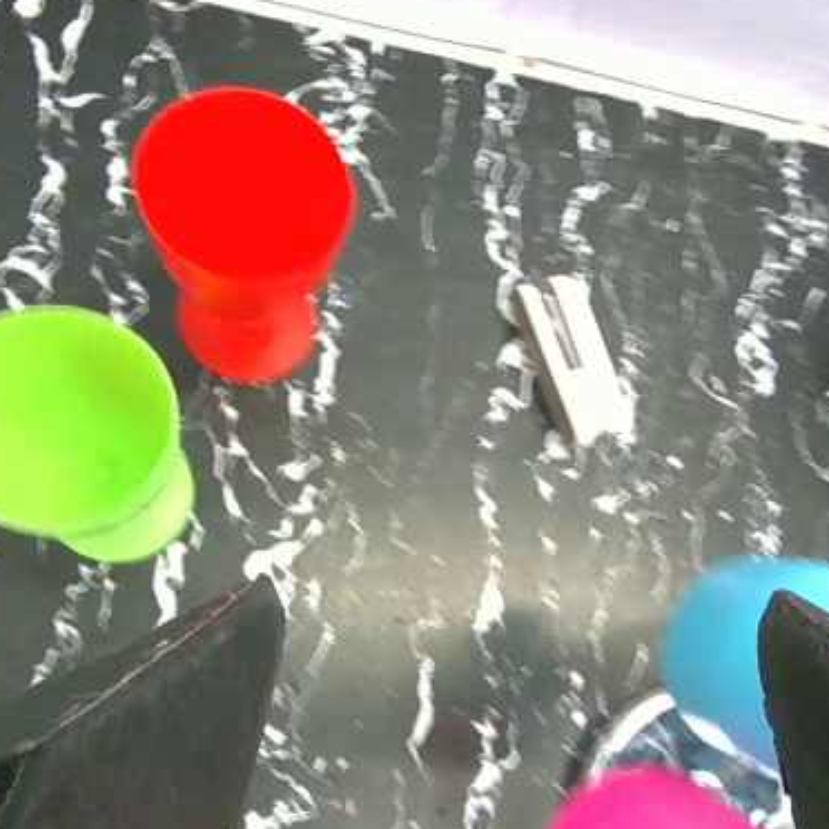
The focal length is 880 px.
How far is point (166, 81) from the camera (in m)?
0.51
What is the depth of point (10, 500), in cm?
31.1
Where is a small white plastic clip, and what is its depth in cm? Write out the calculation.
Location: (578, 382)
Edges: (545, 281), (597, 437)
Apparent size = √((597 − 545)² + (437 − 281)²) = 164 px
True size ≈ 10.3 cm
Depth = focal length × true size / apparent size = 880 × 10.3 / 164 = 55.3 cm
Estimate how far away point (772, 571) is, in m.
0.32
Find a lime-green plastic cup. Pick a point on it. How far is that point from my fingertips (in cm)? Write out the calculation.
Where the fingertips would meet: pixel (514, 601), depth ≈ 14.9 cm
Lime-green plastic cup: pixel (47, 404), depth ≈ 33.3 cm
Forward = object depth − fingertip depth = 33.3 − 14.9 = 18.4 cm
Right of the fingertips ≈ -18.2 cm
Down from the fingertips ≈ -5.2 cm
Distance = √(forward² + right² + down²) = √(18.4² + (-18.2)² + (-5.2)²) = 26.4 cm
